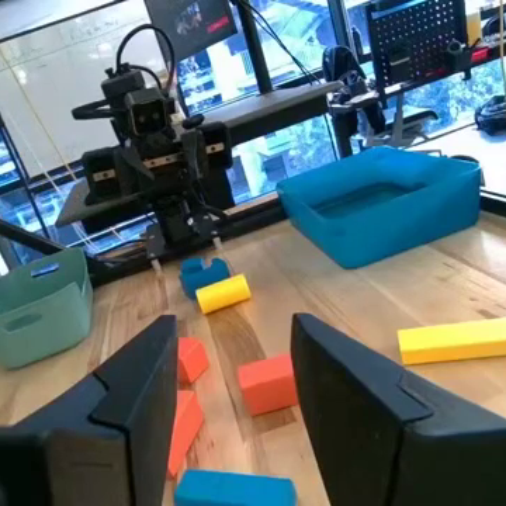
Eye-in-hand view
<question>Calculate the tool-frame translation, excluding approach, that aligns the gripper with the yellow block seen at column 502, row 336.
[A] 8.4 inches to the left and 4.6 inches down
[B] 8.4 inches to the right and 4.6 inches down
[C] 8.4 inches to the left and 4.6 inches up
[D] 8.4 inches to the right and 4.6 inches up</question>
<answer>[B] 8.4 inches to the right and 4.6 inches down</answer>
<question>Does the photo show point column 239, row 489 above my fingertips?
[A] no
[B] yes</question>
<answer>[A] no</answer>
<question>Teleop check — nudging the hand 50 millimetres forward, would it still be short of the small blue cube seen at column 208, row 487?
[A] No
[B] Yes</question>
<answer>[B] Yes</answer>
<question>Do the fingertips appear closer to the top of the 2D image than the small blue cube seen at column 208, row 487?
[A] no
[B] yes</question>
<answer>[B] yes</answer>
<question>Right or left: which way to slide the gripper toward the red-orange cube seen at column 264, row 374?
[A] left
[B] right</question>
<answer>[B] right</answer>
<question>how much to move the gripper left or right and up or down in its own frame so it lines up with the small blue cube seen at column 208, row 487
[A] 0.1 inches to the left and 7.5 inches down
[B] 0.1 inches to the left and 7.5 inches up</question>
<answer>[A] 0.1 inches to the left and 7.5 inches down</answer>
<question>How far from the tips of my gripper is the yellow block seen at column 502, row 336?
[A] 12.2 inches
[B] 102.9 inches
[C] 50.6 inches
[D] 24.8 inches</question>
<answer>[A] 12.2 inches</answer>
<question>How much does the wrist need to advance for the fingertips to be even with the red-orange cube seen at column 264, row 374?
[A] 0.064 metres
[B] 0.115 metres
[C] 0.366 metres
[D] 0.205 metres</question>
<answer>[D] 0.205 metres</answer>
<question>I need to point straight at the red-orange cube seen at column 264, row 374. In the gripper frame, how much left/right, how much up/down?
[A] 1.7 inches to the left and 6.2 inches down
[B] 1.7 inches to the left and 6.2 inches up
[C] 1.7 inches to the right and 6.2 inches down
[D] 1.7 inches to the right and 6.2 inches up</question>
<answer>[C] 1.7 inches to the right and 6.2 inches down</answer>
